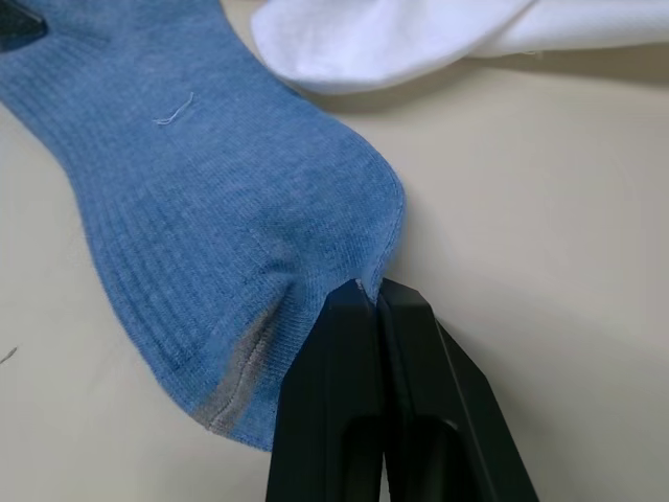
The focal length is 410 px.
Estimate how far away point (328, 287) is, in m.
0.099
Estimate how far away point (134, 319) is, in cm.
9.9
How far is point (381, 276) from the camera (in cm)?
9.0
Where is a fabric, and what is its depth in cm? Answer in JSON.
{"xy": [328, 46], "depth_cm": 14.2}
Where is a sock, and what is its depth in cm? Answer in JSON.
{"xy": [231, 203], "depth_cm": 11.0}
